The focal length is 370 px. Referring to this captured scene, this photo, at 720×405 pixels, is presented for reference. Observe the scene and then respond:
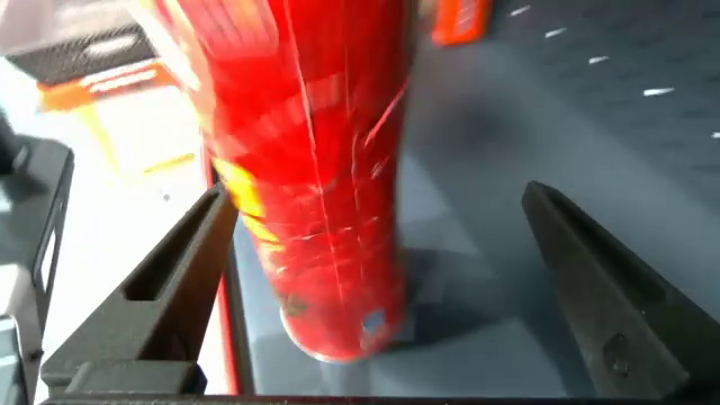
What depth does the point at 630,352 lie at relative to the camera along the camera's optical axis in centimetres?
7.5

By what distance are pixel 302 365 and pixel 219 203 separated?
126 mm

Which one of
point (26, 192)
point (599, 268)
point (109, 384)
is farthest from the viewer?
point (26, 192)

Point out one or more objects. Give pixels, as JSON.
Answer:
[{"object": "can", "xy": [326, 192]}]

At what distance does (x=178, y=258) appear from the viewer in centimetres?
9.1

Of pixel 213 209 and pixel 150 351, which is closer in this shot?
pixel 150 351

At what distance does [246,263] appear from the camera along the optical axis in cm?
23.4

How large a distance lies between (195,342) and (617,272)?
100 mm

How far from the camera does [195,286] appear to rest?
8.8 cm

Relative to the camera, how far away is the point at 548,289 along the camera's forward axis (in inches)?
8.44

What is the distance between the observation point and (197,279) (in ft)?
0.29

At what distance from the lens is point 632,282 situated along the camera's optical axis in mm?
82

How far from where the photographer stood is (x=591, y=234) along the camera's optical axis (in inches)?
3.71

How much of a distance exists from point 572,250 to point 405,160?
197 millimetres

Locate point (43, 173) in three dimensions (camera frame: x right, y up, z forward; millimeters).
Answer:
(-345, 30, 398)

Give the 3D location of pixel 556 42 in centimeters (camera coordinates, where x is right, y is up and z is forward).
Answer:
(19.0, 15.3, 35.1)

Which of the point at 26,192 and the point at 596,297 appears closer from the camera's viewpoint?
the point at 596,297

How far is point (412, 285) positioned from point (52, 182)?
1.340 feet
